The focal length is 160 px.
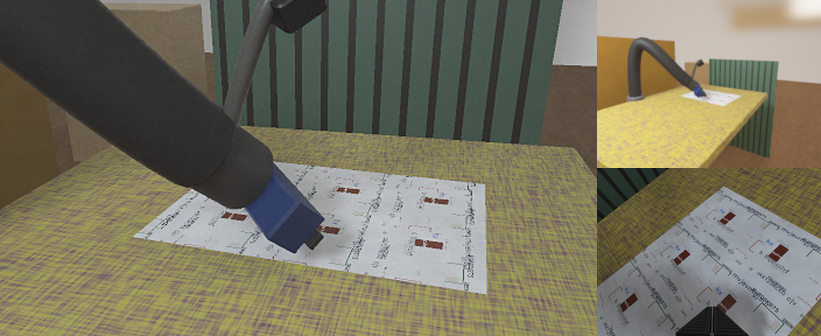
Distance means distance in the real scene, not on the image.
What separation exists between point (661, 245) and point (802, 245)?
19.4cm

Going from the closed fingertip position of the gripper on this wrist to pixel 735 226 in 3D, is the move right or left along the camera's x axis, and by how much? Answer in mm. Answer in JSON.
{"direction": "right", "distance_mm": 35}

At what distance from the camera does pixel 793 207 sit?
23.0 centimetres

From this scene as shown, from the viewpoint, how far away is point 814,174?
25.2 centimetres

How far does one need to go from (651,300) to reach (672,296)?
28mm

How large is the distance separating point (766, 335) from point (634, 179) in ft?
2.04

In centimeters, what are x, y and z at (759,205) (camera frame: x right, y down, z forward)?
(7.6, -7.0, 24.7)

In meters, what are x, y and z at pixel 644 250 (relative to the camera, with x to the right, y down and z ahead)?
(-0.100, -0.003, 0.254)

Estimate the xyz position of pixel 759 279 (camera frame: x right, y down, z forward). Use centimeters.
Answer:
(5.9, 3.2, 19.1)

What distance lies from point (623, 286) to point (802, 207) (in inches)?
10.70

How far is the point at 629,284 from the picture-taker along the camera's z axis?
0.750ft

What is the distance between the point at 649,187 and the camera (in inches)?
13.24

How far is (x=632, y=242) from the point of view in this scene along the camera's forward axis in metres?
0.27

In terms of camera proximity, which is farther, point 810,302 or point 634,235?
point 634,235

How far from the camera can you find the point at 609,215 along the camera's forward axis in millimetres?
320

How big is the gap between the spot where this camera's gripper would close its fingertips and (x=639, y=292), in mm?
104

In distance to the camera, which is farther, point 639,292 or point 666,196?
point 666,196

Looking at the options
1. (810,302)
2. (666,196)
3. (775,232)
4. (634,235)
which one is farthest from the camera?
(666,196)

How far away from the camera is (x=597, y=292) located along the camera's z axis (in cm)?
23.4

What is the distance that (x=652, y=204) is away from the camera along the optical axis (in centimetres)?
30.7

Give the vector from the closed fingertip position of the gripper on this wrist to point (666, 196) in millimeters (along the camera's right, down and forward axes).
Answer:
(-83, -167, 130)

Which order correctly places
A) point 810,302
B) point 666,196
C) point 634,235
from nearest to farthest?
1. point 810,302
2. point 634,235
3. point 666,196

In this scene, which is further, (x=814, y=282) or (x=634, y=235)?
(x=634, y=235)

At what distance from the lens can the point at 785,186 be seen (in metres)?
0.25

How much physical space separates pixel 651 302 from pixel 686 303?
0.05m

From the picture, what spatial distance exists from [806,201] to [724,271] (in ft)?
0.50
